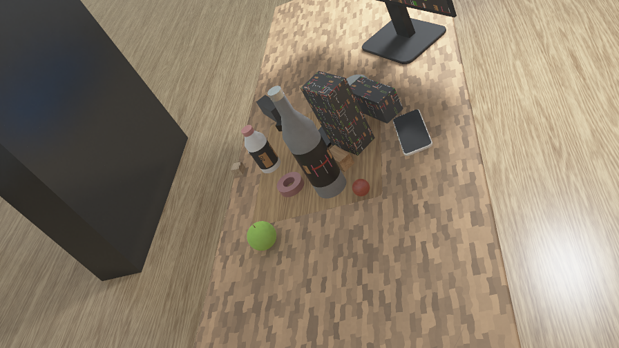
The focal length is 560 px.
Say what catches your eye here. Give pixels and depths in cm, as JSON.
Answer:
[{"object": "box", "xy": [376, 99], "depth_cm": 135.8}, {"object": "block", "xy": [237, 168], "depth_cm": 148.9}, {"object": "ball", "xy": [360, 187], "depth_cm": 122.6}]

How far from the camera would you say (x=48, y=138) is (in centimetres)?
214.8

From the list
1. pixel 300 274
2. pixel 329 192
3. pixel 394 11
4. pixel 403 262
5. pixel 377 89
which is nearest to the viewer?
pixel 403 262

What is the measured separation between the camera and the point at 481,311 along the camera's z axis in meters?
0.943

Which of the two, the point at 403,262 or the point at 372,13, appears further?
the point at 372,13

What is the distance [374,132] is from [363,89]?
11.6 centimetres

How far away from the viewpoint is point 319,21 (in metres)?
1.929

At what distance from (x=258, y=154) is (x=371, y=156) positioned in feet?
0.956

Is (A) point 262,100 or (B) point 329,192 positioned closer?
(B) point 329,192

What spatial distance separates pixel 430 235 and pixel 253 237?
387mm

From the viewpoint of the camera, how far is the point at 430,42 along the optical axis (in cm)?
153.6

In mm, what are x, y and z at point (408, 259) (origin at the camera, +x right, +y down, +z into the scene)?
(193, 166, 1082)

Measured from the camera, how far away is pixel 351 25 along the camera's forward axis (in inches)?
71.38

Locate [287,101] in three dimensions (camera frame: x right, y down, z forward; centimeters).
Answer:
(-4.5, -14.9, 114.8)

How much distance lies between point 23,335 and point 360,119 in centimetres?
204.3

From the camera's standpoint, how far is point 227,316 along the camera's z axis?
3.875 feet

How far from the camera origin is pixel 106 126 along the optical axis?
8.121ft

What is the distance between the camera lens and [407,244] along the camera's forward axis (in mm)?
1108
